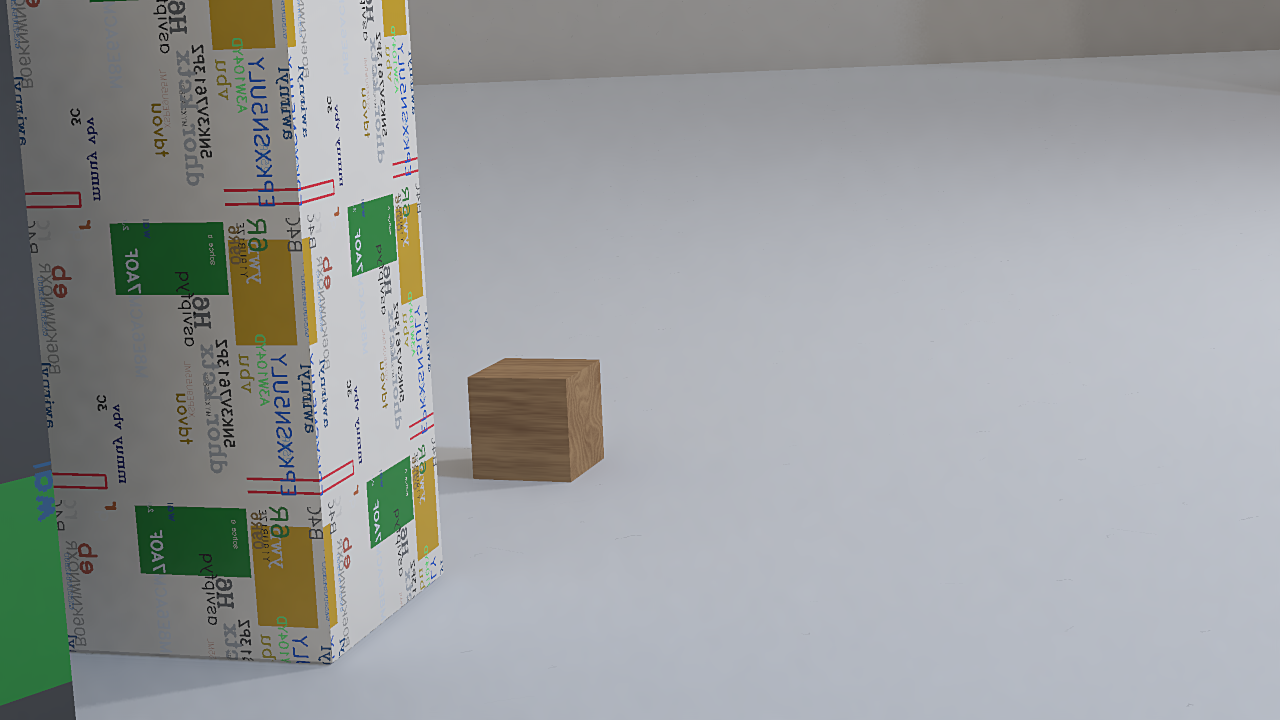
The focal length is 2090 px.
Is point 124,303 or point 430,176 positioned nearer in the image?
point 124,303

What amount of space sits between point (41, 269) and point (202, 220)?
0.040m

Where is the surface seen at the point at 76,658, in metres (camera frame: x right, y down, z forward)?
(-0.124, 0.066, 0.459)

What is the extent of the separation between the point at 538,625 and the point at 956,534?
120 millimetres

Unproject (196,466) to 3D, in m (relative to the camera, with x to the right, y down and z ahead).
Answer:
(-0.095, 0.023, 0.446)

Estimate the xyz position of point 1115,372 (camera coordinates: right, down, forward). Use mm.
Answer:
(164, 4, 722)

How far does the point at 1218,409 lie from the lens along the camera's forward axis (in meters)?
0.657

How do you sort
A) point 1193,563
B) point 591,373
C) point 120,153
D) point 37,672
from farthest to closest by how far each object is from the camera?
point 591,373 → point 1193,563 → point 120,153 → point 37,672

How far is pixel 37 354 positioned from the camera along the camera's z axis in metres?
0.391

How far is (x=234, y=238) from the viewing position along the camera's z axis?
434 millimetres

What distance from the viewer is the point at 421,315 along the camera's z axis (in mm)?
495

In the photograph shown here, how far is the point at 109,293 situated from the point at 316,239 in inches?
1.85

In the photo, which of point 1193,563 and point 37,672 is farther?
point 1193,563

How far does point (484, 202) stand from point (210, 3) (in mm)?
936

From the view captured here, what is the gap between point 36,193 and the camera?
1.457 feet

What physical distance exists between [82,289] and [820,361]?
37.0 centimetres

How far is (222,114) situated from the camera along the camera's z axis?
0.429 meters

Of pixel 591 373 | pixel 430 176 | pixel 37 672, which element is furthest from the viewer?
pixel 430 176

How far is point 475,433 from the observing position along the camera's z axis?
0.605 metres

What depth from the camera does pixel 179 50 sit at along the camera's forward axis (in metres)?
0.429

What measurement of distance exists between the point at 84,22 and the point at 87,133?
0.076ft

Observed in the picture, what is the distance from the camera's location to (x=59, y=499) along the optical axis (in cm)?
45.7

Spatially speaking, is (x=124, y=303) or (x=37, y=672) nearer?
(x=37, y=672)
